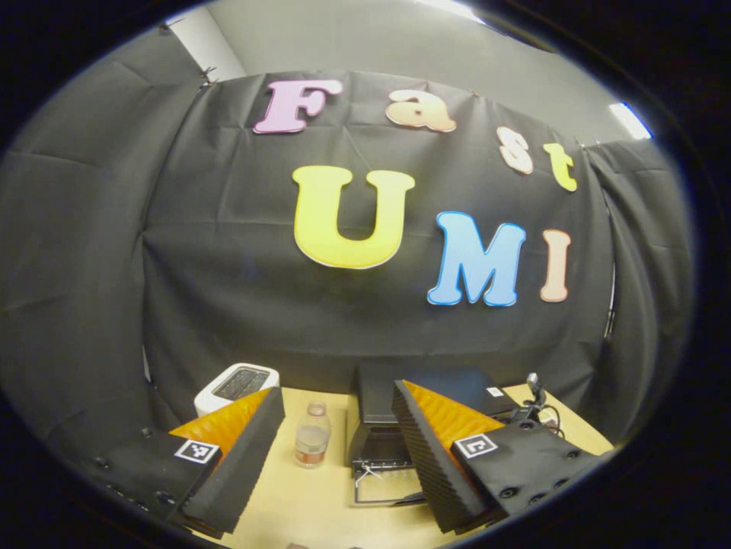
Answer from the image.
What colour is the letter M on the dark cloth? Blue
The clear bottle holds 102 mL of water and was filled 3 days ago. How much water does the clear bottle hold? 102 mL
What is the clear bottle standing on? The clear bottle is standing on the table.
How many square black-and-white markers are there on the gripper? There are two square markers on the gripper.
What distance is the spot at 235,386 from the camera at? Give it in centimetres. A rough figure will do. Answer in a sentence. From the viewpoint of this photo, the spot at 235,386 is 40cm away.
